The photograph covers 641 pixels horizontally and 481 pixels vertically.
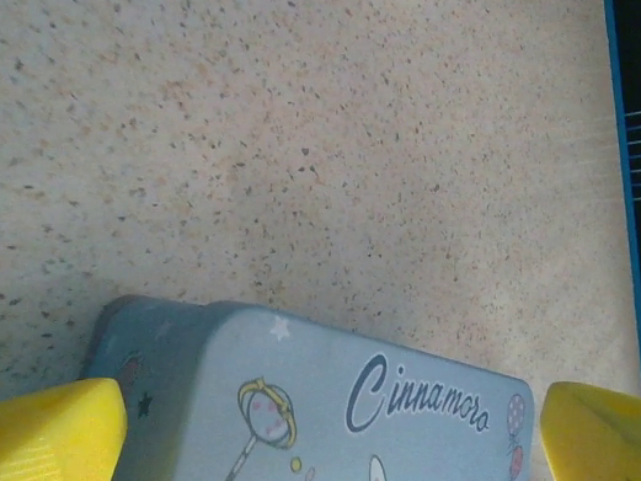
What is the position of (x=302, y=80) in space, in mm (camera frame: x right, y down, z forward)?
(-9, -76, 227)

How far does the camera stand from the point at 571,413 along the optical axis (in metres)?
0.083

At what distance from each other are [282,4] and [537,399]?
0.352 meters

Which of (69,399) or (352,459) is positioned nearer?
(69,399)

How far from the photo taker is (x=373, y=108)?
0.261 m

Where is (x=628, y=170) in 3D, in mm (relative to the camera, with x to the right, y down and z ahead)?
(397, -90, 606)

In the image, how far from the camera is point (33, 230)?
0.492ft

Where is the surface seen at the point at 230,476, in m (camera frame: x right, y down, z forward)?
(-0.020, 0.053, 0.109)

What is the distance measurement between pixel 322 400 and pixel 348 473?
0.025 meters

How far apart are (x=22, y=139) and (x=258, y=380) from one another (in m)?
0.107

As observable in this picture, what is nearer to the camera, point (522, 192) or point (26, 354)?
point (26, 354)

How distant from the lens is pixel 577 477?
82 mm

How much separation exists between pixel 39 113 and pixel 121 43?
0.039 m

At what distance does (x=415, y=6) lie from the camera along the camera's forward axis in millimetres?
291

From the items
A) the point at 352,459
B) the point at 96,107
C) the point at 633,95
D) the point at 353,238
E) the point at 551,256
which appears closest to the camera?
the point at 352,459

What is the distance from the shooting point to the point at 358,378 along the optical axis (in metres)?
0.138

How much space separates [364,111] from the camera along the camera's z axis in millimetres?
257

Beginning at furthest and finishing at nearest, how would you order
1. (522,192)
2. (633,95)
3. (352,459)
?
(633,95)
(522,192)
(352,459)

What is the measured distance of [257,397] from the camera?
0.114 m

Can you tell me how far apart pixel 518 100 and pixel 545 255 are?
0.133 meters

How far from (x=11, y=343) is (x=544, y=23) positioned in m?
0.468

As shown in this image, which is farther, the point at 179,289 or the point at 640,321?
the point at 640,321

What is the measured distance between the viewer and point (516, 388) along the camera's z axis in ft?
0.667
